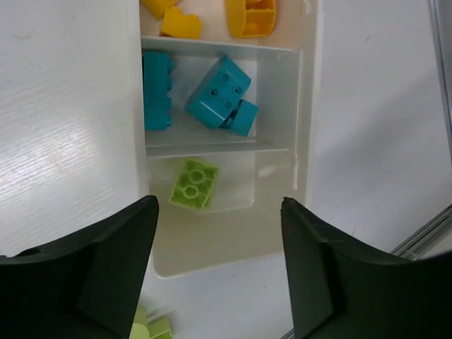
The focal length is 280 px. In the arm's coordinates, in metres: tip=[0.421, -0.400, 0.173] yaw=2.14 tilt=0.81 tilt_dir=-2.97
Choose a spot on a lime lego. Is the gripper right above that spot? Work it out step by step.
Lime lego: at (194, 183)
Spot straight below the gripper: (166, 168)
Offset right in the picture ≈ 0.024 m
Offset up in the picture ≈ -0.014 m
Picture right, in the arm's axes = (cos(yaw), sin(yaw)) = (cos(2.14), sin(2.14)) = (-0.539, 0.842)
Picture up, in the arm's axes = (-sin(yaw), cos(yaw)) = (-0.842, -0.539)
Move = offset right * picture right + offset up * picture up = 0.024 * (-0.539, 0.842) + (-0.014) * (-0.842, -0.539) = (-0.001, 0.028) m
Target = tip + move = (0.421, -0.400) + (-0.001, 0.028) = (0.420, -0.372) m
Length of the move = sqrt((-0.001)^2 + 0.028^2) = 0.028 m
Lined up (within 0.02 m)? 0.028 >= 0.02, so no
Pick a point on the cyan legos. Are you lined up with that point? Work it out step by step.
Cyan legos: at (219, 92)
Spot straight below the gripper: (166, 168)
Offset right in the picture ≈ 0.037 m
Offset up in the picture ≈ 0.071 m
Picture right, in the arm's axes = (cos(yaw), sin(yaw)) = (cos(2.14), sin(2.14)) = (-0.539, 0.842)
Picture up, in the arm's axes = (-sin(yaw), cos(yaw)) = (-0.842, -0.539)
Move = offset right * picture right + offset up * picture up = 0.037 * (-0.539, 0.842) + 0.071 * (-0.842, -0.539) = (-0.080, -0.007) m
Target = tip + move = (0.421, -0.400) + (-0.080, -0.007) = (0.341, -0.407) m
Length of the move = sqrt((-0.080)^2 + (-0.007)^2) = 0.080 m
Lined up (within 0.02 m)? 0.080 >= 0.02, so no
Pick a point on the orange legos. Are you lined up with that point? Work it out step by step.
Orange legos: at (181, 25)
Spot straight below the gripper: (166, 168)
Offset right in the picture ≈ 0.007 m
Offset up in the picture ≈ 0.124 m
Picture right, in the arm's axes = (cos(yaw), sin(yaw)) = (cos(2.14), sin(2.14)) = (-0.539, 0.842)
Picture up, in the arm's axes = (-sin(yaw), cos(yaw)) = (-0.842, -0.539)
Move = offset right * picture right + offset up * picture up = 0.007 * (-0.539, 0.842) + 0.124 * (-0.842, -0.539) = (-0.108, -0.061) m
Target = tip + move = (0.421, -0.400) + (-0.108, -0.061) = (0.313, -0.461) m
Length of the move = sqrt((-0.108)^2 + (-0.061)^2) = 0.124 m
Lined up (within 0.02 m)? 0.124 >= 0.02, so no
